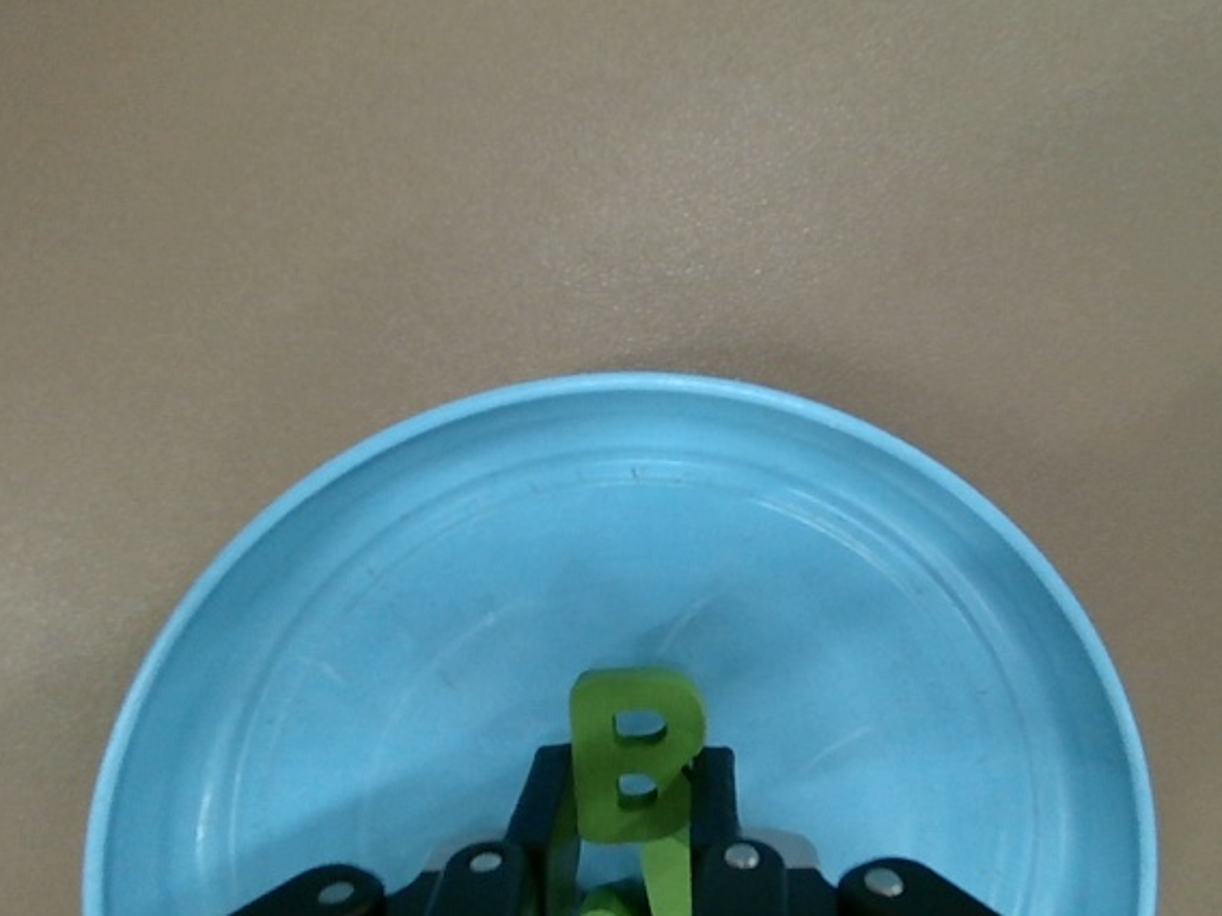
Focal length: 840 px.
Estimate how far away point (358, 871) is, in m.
0.114
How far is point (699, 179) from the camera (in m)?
0.165
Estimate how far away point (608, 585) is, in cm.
16.7
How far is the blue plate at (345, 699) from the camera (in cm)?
15.0
